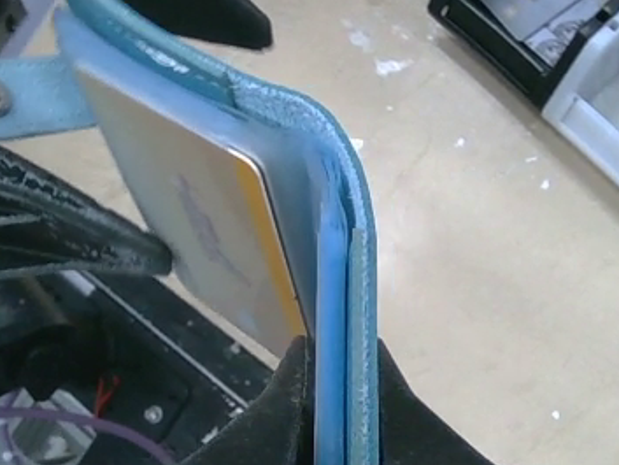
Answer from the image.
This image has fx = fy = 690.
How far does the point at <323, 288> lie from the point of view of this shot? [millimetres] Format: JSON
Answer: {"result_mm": 100}
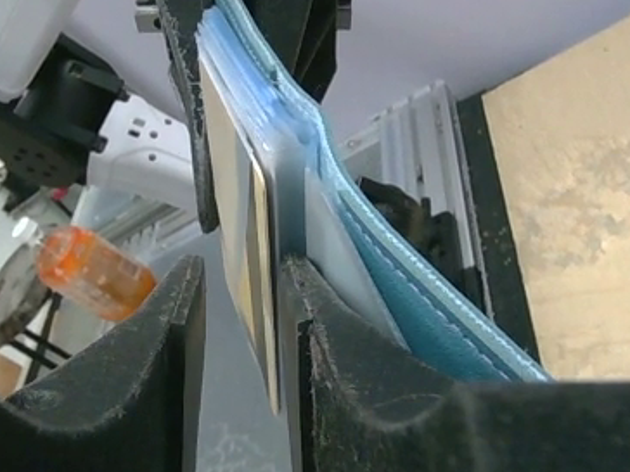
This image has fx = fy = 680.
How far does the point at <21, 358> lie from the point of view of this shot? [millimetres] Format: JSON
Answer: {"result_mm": 2935}
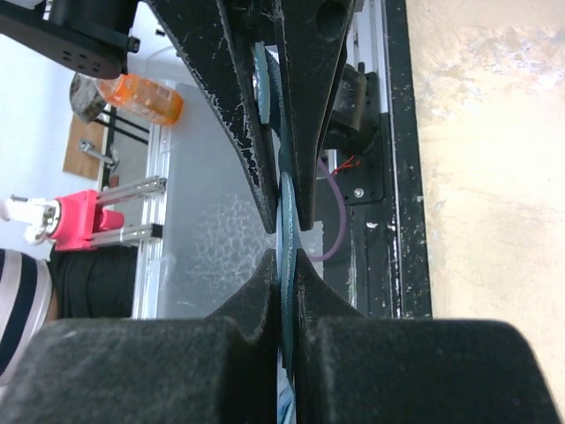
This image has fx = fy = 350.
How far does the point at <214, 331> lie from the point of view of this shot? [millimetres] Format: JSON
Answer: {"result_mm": 33}
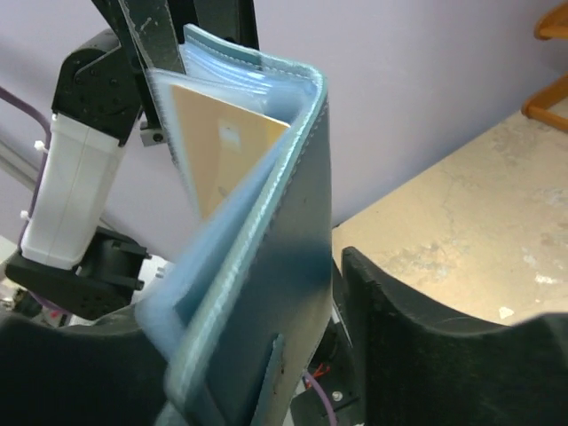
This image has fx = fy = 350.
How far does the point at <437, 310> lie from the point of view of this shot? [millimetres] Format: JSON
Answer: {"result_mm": 83}
